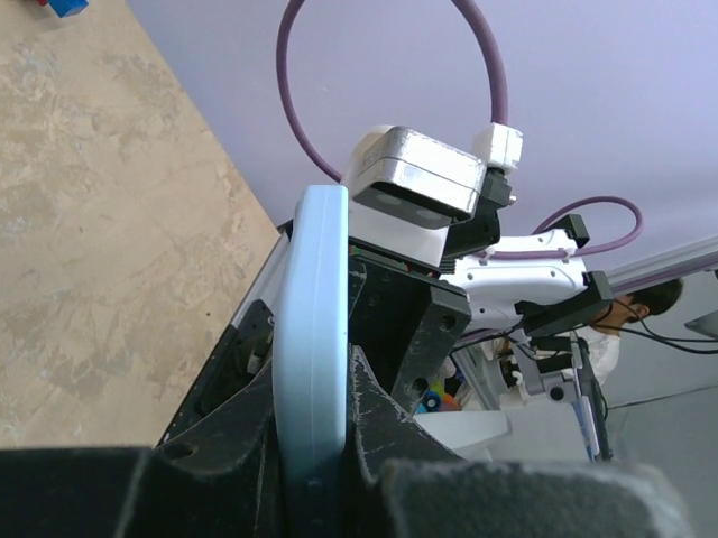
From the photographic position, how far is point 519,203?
2.414ft

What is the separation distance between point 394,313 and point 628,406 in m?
3.383

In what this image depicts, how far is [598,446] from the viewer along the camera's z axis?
654 mm

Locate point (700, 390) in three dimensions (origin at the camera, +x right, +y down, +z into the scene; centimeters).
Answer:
(203.7, 72.7, 289.2)

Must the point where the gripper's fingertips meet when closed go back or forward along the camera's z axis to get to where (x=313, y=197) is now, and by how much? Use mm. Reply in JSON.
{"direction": "back", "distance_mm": 41}

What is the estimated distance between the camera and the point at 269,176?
0.767 m

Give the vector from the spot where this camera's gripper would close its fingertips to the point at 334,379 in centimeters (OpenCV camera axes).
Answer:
(0.8, -0.7, -6.8)

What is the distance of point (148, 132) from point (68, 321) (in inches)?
11.07

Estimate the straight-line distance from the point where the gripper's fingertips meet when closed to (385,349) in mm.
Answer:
88

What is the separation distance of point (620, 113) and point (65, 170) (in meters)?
0.676

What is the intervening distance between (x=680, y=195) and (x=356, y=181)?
0.677m

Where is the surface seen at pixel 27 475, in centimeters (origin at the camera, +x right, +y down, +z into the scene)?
(-2.3, 1.4, 3.3)

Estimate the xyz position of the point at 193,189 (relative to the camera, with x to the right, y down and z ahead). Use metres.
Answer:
(-0.219, -0.104, 0.632)

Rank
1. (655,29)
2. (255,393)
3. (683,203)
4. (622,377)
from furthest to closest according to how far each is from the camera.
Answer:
(622,377) → (683,203) → (655,29) → (255,393)

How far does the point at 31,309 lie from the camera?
1.266ft

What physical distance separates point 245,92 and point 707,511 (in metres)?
2.963

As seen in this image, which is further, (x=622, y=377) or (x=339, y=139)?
(x=622, y=377)

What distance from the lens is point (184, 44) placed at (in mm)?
677

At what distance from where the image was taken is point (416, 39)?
0.638 m

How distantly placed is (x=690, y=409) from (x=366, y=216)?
338.5 cm

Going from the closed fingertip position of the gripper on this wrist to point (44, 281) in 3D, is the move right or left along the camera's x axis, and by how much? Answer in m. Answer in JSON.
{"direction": "left", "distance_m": 0.258}

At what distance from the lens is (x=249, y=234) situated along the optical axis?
2.341ft

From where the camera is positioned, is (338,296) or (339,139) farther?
(339,139)

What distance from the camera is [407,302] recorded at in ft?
0.729

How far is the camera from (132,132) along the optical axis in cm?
56.7

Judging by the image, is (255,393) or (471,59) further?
(471,59)

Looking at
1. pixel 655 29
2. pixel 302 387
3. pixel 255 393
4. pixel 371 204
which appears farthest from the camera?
pixel 655 29
